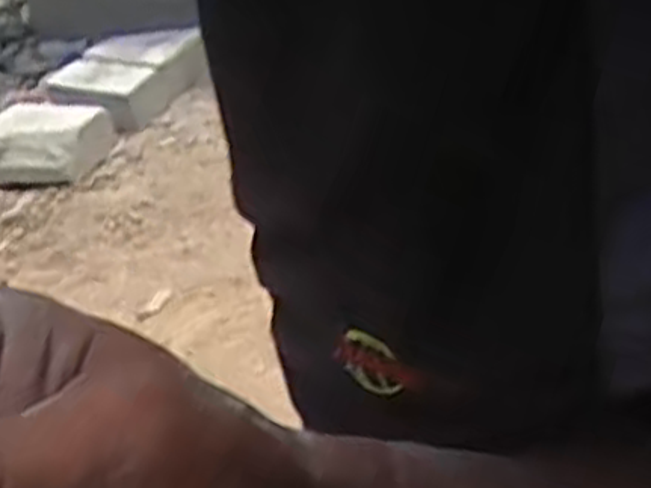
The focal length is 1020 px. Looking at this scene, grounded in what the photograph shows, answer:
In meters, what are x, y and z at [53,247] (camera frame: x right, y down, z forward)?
(-0.367, 0.005, 1.403)

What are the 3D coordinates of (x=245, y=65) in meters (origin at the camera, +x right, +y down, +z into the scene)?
(-0.023, -0.051, 0.298)

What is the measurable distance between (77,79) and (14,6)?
54.5 cm

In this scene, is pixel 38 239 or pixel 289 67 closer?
pixel 289 67

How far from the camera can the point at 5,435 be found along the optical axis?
0.612 ft

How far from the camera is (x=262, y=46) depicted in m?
0.286

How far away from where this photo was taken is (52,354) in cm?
20.9

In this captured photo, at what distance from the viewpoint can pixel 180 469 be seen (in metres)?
0.195

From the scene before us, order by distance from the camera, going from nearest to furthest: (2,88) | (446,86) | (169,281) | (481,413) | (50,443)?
(50,443)
(446,86)
(481,413)
(169,281)
(2,88)

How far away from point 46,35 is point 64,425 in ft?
6.408

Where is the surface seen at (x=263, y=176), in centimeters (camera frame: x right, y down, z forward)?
(-2.0, -2.2, 33.3)

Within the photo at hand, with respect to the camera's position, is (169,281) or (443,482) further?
(169,281)

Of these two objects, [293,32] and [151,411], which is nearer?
[151,411]

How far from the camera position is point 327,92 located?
0.286 meters

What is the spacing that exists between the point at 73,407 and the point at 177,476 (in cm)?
2.4

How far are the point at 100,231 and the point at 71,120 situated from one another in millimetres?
217

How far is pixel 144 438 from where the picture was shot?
0.633 feet

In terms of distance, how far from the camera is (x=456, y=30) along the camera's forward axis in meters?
0.256

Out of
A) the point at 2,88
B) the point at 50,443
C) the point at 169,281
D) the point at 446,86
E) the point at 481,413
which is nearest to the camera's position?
the point at 50,443

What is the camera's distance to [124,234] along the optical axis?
1.393 meters

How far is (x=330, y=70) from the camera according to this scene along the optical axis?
279mm
